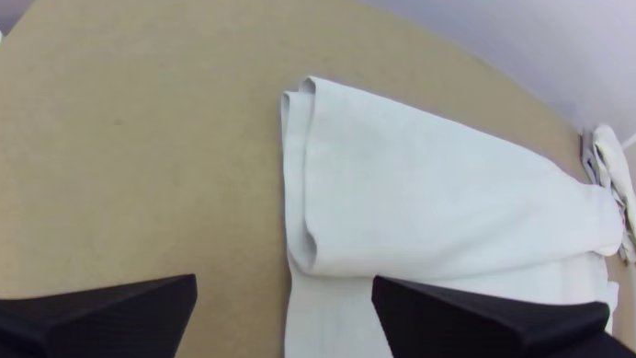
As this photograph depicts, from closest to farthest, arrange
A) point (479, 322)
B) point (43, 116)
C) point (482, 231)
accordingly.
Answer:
point (479, 322), point (43, 116), point (482, 231)

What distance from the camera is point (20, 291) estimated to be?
4.40 inches

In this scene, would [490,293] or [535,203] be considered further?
[535,203]

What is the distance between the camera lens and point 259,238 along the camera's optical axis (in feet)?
0.606

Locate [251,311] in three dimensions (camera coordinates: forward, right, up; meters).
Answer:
(0.164, -0.036, -0.074)

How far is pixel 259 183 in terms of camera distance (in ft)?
0.659

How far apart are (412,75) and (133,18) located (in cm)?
28.8

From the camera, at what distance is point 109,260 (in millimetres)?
145

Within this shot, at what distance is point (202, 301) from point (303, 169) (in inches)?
4.29

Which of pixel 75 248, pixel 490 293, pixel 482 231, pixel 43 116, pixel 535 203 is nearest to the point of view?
pixel 75 248

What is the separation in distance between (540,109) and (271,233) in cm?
56.9

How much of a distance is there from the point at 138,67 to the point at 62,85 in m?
0.064

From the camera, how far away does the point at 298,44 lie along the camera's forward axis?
0.279 metres

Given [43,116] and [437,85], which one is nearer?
[43,116]

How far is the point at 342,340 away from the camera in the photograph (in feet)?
0.570

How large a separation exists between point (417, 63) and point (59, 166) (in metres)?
0.363

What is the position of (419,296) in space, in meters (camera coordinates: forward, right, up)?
(0.081, 0.029, -0.032)

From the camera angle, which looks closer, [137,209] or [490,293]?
[137,209]

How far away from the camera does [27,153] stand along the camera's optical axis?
14.5cm

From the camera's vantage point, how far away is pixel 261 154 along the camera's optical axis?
21.1cm

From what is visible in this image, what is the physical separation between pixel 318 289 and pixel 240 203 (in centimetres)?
7.1

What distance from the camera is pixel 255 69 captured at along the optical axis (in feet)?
0.803

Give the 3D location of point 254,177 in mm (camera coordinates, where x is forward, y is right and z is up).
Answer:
(202, -41, 1)
